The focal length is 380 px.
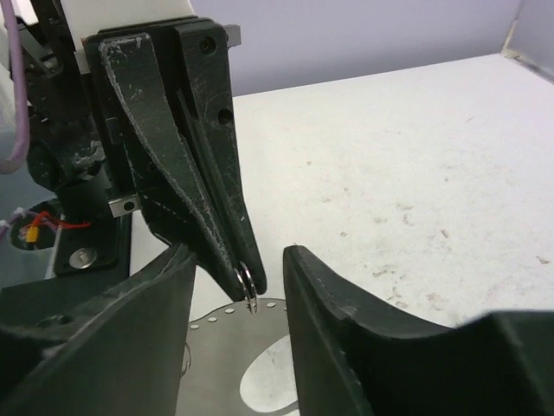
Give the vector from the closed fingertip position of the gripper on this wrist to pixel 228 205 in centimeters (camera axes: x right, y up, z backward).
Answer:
(-0.6, 1.9, -1.7)

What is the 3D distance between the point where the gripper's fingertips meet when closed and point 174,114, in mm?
74

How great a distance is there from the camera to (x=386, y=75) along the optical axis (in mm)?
721

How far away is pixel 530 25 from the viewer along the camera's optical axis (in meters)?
0.75

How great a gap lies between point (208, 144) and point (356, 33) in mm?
648

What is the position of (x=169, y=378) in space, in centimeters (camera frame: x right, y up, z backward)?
(-3.3, -5.2, -11.3)

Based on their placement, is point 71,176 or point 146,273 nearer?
point 146,273

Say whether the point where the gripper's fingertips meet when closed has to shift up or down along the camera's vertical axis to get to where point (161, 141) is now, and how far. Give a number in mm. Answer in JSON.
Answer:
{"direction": "up", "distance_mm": 47}

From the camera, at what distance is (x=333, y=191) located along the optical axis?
1.593 ft

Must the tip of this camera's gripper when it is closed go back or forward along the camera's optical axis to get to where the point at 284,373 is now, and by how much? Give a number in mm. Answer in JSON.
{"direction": "forward", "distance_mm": 169}

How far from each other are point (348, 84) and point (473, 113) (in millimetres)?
213

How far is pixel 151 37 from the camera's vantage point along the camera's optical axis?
0.16 meters

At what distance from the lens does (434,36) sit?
0.76m

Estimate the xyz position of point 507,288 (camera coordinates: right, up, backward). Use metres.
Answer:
(0.220, -0.077, -0.377)

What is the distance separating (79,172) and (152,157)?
26.7cm

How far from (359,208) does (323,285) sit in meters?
0.37

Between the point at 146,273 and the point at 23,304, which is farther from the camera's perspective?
the point at 23,304

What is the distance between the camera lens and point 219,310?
1.186 feet

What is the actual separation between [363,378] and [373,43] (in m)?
0.78

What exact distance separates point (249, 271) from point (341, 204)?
1.047ft

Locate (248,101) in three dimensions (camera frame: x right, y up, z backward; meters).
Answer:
(-0.051, 0.189, -0.669)

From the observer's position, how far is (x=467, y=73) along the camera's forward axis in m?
0.72

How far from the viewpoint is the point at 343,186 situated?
493mm

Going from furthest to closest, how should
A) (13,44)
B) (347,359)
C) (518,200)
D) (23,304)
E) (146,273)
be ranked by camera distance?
1. (518,200)
2. (23,304)
3. (13,44)
4. (146,273)
5. (347,359)

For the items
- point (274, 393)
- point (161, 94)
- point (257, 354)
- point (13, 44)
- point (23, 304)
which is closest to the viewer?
point (161, 94)

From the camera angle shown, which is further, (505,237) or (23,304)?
(505,237)

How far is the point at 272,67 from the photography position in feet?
2.35
